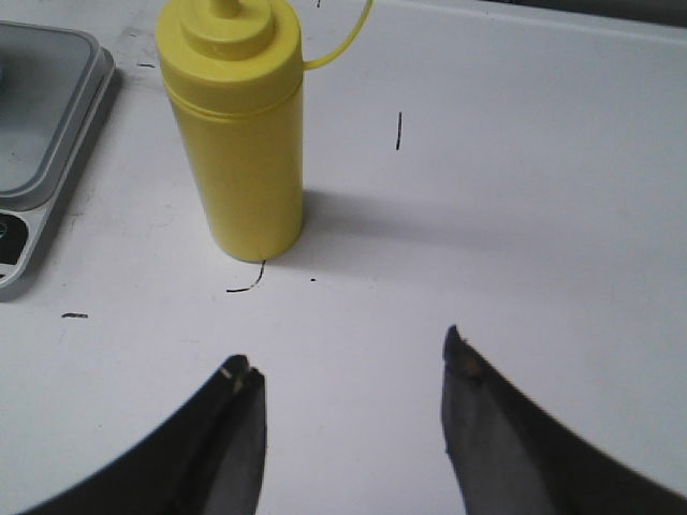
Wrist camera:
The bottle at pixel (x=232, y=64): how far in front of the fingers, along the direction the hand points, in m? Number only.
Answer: 0.127
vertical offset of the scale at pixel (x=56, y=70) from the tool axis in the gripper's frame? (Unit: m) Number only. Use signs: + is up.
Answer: 0.055
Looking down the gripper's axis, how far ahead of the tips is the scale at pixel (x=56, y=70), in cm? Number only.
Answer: 28.9
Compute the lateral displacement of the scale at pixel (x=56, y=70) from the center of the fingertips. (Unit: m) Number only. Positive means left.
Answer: 0.202
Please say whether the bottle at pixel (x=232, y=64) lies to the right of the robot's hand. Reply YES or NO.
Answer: NO
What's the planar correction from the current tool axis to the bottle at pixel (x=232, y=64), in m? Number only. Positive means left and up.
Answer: (0.047, 0.064)
